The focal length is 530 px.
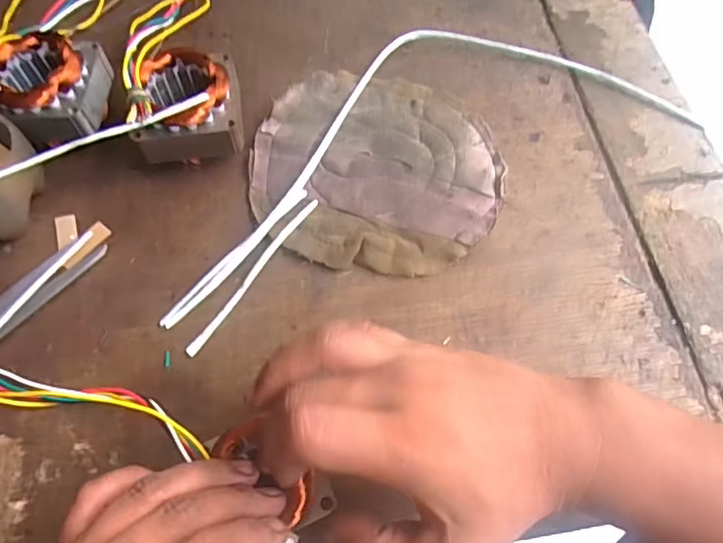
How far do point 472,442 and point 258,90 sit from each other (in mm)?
333

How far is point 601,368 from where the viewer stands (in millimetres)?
334

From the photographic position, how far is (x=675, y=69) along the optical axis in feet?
6.118

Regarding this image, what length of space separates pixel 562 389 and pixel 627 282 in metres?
0.159

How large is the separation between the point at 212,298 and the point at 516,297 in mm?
203

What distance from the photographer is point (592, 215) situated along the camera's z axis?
38.5 centimetres

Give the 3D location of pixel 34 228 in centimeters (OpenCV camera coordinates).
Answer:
(-22.8, -3.0, 36.5)

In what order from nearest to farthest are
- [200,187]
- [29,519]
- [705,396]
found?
[29,519]
[705,396]
[200,187]

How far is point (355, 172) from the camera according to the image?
38.5cm

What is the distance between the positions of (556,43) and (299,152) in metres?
0.256

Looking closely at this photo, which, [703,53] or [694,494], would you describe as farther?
[703,53]

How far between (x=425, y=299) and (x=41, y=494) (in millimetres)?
253

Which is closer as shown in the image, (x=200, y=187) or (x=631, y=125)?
(x=200, y=187)

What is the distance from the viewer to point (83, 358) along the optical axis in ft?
1.076

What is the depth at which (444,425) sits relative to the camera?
0.208 meters

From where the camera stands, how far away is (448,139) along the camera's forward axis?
404 millimetres

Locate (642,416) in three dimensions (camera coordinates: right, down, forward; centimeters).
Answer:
(12.3, 6.3, 23.0)

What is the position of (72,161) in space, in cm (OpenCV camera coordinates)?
(-21.3, -8.1, 38.7)

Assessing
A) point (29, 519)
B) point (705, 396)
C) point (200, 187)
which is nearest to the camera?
point (29, 519)

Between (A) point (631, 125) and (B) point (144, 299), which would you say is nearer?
(B) point (144, 299)

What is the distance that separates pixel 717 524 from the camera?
0.207 meters

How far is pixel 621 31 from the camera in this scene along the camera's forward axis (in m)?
0.477

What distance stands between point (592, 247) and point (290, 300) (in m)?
0.216
